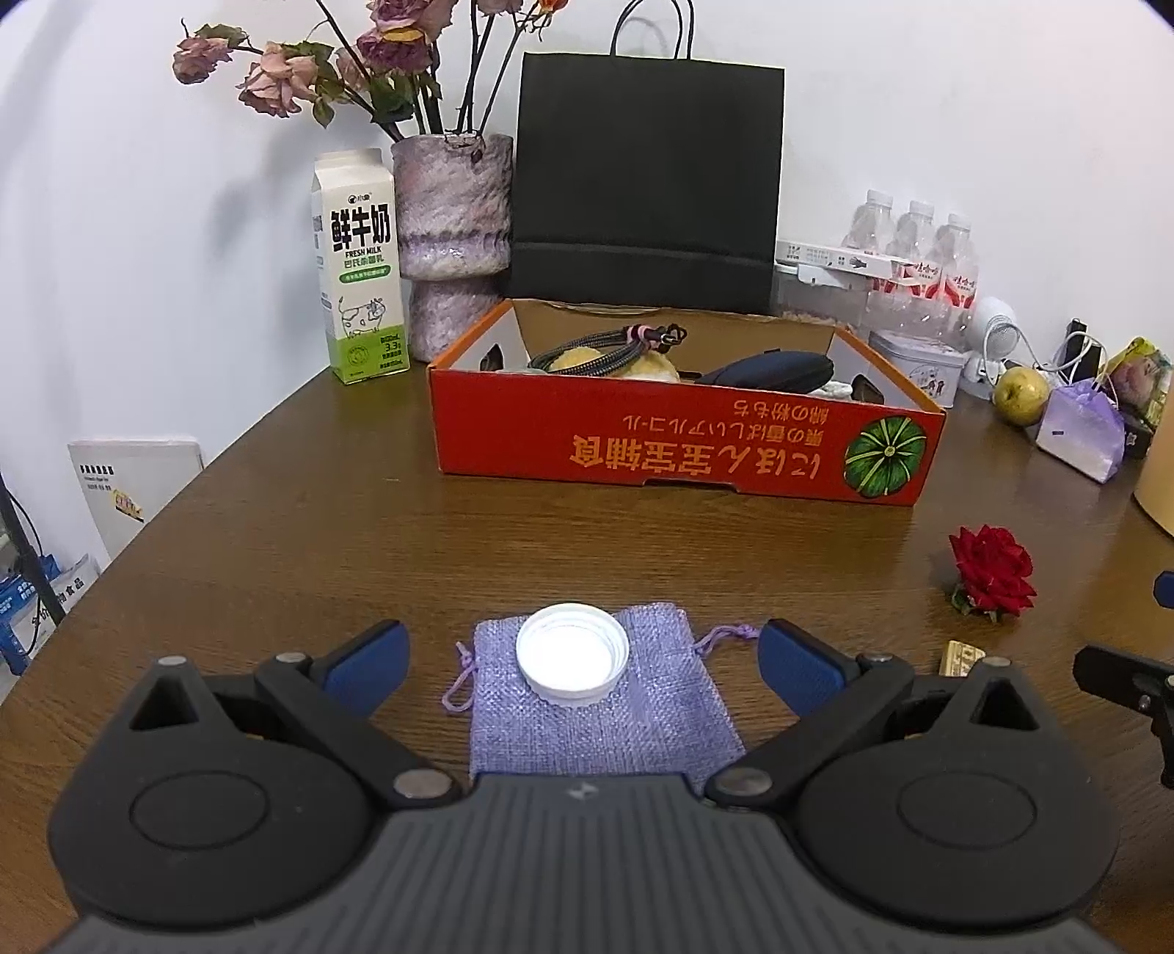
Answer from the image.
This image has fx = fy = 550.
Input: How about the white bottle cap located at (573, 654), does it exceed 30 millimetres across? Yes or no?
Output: yes
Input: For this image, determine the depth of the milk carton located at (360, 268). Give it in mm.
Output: around 458 millimetres
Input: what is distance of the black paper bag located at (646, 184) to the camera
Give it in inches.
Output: around 17.9 inches
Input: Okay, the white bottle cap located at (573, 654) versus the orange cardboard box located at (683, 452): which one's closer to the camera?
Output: the white bottle cap
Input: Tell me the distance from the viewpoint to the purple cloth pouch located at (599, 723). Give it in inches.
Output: around 7.3 inches
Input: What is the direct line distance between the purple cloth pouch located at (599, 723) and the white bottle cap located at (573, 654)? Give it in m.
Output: around 0.028 metres
